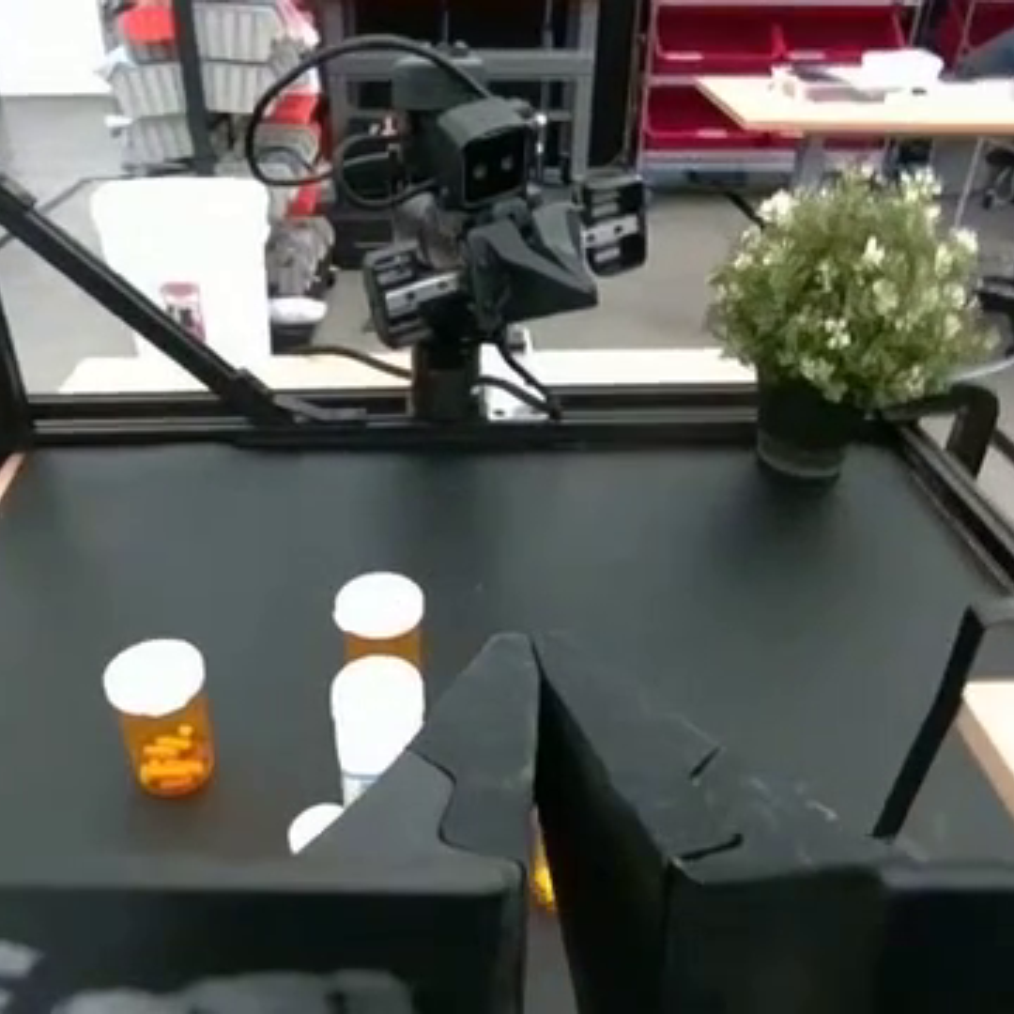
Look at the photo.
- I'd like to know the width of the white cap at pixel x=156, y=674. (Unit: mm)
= 46
